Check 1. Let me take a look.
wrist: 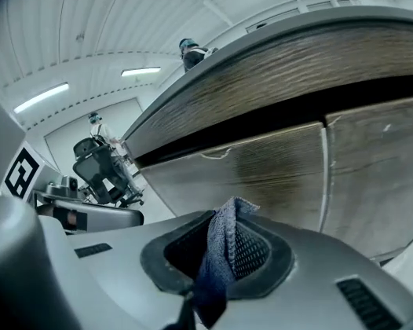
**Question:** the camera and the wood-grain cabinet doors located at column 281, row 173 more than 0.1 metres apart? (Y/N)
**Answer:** Y

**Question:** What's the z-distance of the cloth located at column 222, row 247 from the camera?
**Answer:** 0.085 metres

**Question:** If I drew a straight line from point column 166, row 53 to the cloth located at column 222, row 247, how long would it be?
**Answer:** 4.285 metres

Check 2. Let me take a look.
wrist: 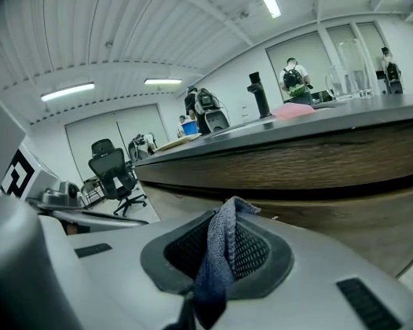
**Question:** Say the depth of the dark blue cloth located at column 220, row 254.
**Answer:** 0.082 metres

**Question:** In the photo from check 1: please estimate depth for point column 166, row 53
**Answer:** 2.555 metres

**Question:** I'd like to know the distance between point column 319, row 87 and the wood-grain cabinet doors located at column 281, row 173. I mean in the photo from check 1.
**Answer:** 0.098 metres

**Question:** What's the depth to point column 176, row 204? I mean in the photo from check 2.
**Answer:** 0.303 metres

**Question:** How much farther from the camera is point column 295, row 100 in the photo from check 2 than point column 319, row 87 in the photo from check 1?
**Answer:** 1.472 metres

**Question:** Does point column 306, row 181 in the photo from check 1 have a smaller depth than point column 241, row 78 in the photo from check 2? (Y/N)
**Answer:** Y

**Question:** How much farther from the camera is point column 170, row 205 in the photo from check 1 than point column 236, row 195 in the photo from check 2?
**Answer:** 0.170 metres

